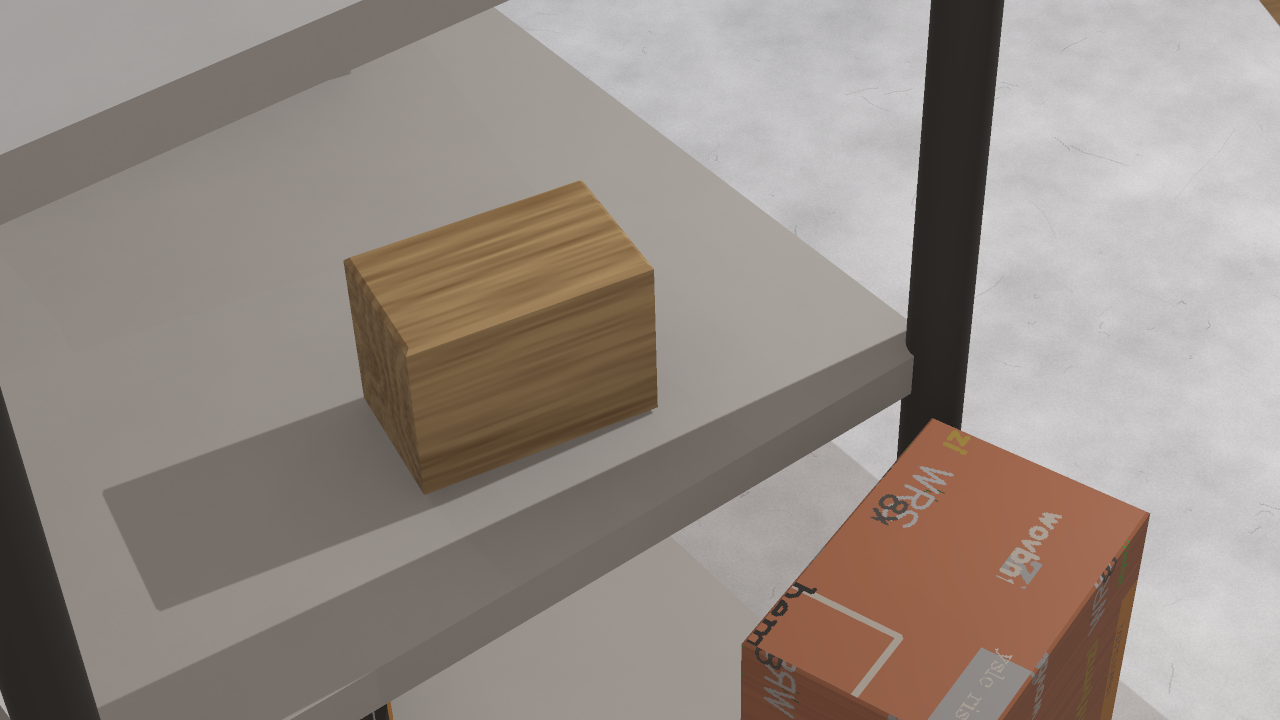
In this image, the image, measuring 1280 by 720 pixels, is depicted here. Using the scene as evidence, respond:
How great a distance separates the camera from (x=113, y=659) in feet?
1.747

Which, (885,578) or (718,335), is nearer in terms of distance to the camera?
(885,578)

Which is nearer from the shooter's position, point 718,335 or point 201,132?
point 201,132

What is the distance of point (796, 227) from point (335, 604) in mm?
441

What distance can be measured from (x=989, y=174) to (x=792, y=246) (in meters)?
0.351

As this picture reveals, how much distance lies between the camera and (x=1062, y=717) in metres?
0.580

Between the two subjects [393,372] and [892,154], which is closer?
[393,372]

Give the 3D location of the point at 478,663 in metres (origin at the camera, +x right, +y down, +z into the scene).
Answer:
(-0.055, 0.102, 0.759)

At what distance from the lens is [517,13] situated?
106.8cm

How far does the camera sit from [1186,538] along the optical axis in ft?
2.661

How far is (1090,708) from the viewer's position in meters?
0.604

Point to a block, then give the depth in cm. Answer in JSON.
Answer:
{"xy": [504, 334], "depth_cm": 54.6}

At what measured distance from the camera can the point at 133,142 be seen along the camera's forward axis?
1.312ft

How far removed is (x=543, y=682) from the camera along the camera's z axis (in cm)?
75.2

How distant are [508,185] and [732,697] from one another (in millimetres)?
196

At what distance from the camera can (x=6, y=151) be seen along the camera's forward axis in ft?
1.260

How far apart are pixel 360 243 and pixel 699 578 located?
0.205 metres

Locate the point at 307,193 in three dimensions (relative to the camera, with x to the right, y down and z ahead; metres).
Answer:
(-0.098, -0.049, 0.661)
